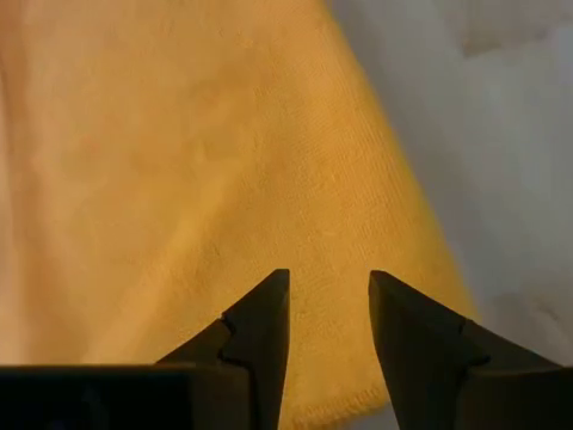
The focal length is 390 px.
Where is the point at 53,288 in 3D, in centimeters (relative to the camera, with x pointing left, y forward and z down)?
(10.5, 17.4, 3.3)

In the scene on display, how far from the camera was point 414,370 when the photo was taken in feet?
0.240

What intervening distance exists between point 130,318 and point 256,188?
7.4 cm

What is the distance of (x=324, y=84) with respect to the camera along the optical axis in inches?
6.51

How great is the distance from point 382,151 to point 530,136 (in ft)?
0.178

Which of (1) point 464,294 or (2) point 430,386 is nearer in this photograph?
(2) point 430,386

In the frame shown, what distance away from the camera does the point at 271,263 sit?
0.150 meters

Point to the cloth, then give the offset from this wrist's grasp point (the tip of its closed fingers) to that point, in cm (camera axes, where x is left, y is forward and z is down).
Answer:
[326,277], offset (-0.2, 3.4, 0.3)

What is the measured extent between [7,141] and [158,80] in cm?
9.4

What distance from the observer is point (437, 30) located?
16.3 cm

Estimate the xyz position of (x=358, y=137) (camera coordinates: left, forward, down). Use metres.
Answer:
(-0.029, 0.155, -0.031)

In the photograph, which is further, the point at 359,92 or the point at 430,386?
the point at 359,92

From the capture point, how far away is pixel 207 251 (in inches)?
6.17

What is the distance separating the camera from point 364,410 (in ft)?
0.412

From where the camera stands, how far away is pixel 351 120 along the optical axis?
0.158m

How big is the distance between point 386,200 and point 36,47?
220mm

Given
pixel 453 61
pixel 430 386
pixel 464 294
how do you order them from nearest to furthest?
pixel 430 386 < pixel 464 294 < pixel 453 61

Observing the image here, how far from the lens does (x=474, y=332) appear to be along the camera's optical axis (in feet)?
0.222
